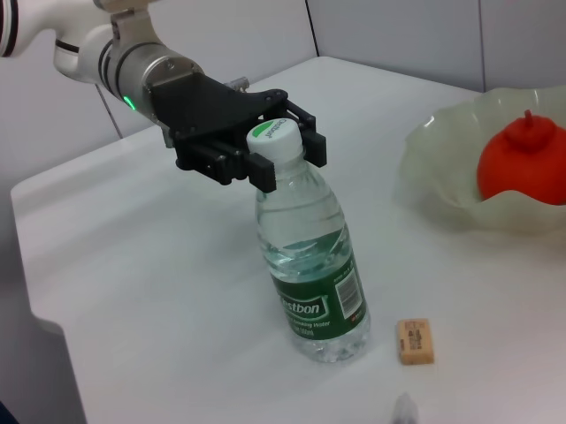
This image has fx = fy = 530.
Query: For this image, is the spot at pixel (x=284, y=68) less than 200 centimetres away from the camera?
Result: yes
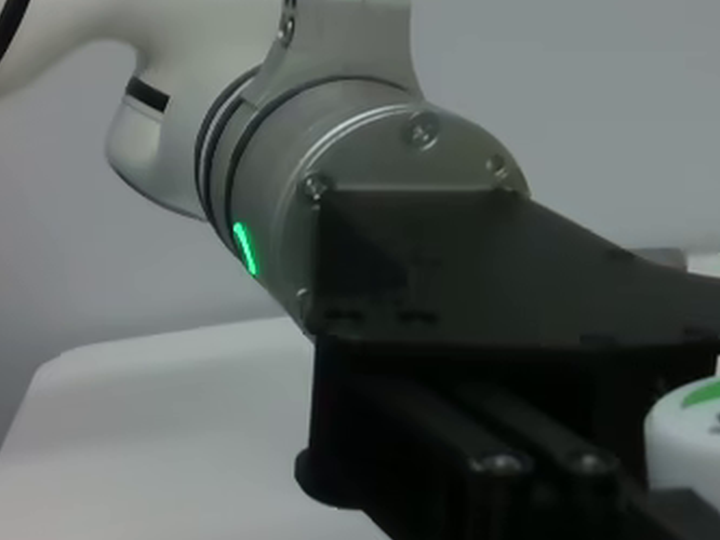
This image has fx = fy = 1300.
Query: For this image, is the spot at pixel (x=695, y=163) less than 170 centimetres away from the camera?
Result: yes
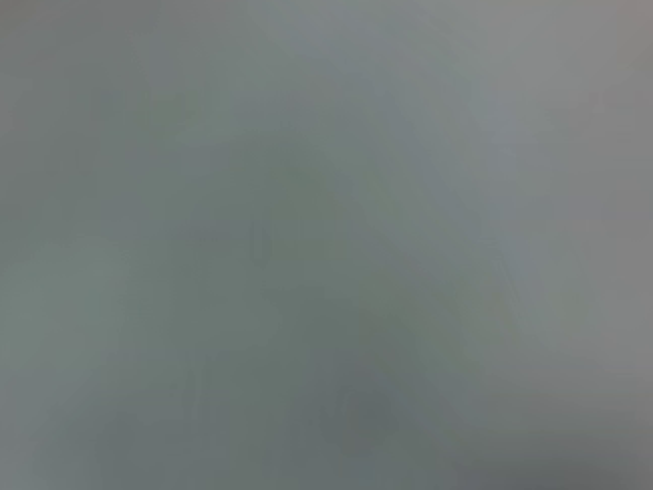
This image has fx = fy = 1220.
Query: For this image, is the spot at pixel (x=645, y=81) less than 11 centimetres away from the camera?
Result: no
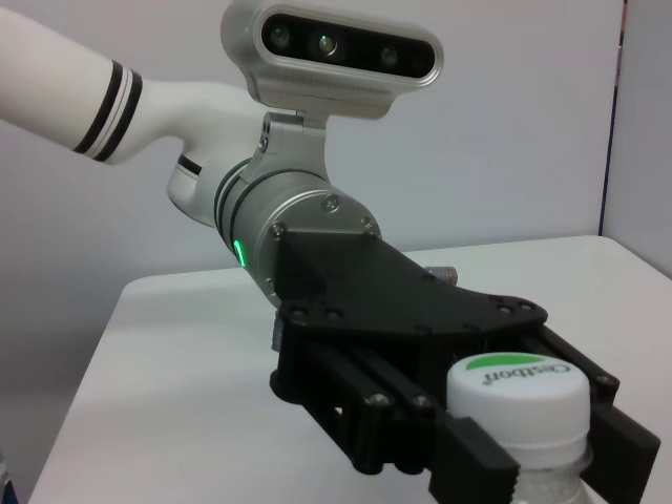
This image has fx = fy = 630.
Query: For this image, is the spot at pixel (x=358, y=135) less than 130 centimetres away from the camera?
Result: yes
